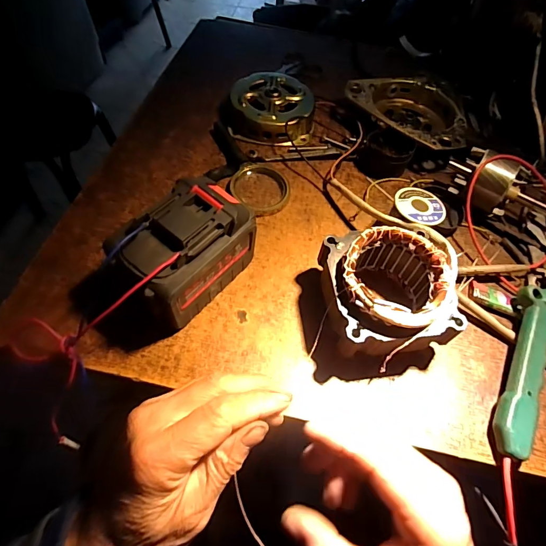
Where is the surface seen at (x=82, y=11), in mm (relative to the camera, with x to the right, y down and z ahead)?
(-861, -1178, 1627)

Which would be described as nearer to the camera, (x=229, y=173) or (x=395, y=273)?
(x=395, y=273)

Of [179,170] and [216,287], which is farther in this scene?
[179,170]

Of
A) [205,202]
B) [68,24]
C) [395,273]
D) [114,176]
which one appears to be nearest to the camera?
[205,202]

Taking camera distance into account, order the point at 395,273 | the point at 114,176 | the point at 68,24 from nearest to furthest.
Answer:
the point at 395,273 < the point at 114,176 < the point at 68,24

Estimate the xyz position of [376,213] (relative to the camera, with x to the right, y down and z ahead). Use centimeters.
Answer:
(10.7, -6.2, 38.7)

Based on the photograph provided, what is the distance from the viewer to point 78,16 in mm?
1619

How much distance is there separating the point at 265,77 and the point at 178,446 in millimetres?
460

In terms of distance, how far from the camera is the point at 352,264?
0.313 metres

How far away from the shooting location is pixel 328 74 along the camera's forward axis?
0.565 metres

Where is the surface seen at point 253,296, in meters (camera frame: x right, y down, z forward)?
(-0.018, 0.022, 0.373)

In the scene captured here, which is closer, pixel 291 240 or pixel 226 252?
pixel 226 252

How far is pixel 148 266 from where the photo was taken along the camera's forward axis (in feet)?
0.979

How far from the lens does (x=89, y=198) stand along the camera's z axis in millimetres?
413

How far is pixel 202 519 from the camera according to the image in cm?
23.5

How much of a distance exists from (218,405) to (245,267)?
17.1 cm

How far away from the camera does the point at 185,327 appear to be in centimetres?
35.3

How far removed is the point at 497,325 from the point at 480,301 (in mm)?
28

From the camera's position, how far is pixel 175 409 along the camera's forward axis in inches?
9.70

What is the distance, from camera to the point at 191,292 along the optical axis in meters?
0.320

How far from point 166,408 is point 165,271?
99 mm

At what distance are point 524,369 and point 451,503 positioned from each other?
0.160m

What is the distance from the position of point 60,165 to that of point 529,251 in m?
1.069
